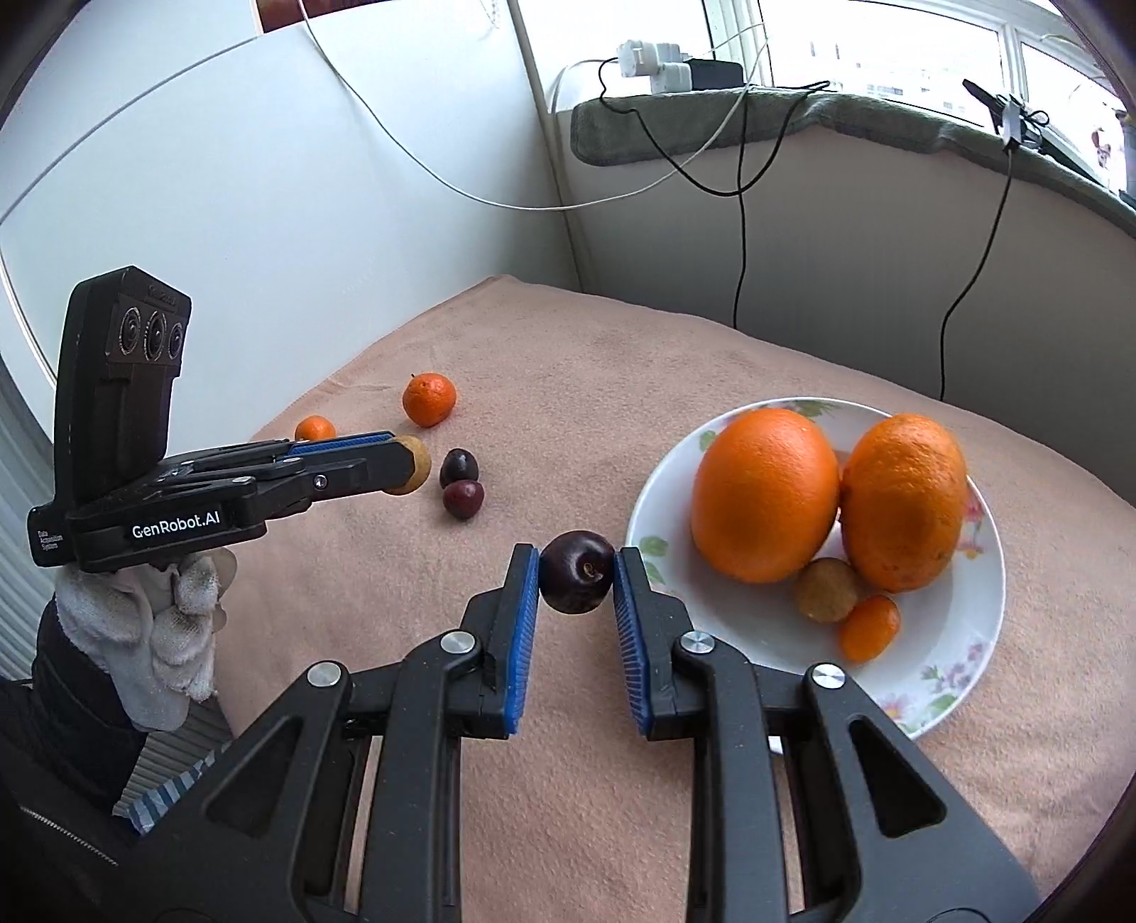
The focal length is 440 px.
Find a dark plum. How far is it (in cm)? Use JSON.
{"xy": [577, 562], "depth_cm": 12.1}
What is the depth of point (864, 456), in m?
0.142
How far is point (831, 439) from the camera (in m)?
0.204
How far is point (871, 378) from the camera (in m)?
0.259
